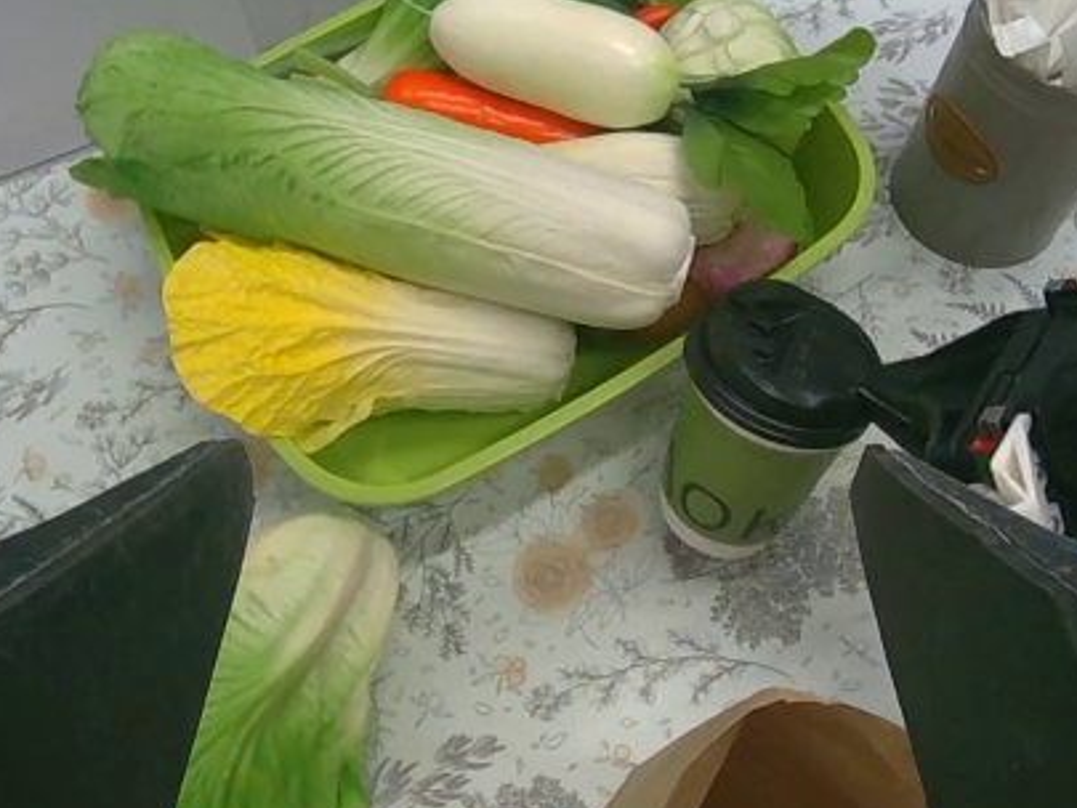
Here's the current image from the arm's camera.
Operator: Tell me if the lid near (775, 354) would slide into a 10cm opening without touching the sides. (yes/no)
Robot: Yes.
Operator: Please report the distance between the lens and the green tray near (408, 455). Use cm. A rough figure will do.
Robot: 55
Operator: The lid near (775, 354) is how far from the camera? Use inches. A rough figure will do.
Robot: 17
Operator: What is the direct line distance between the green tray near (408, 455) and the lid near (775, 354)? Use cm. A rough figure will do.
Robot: 21
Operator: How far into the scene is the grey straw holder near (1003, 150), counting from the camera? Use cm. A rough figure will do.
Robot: 53
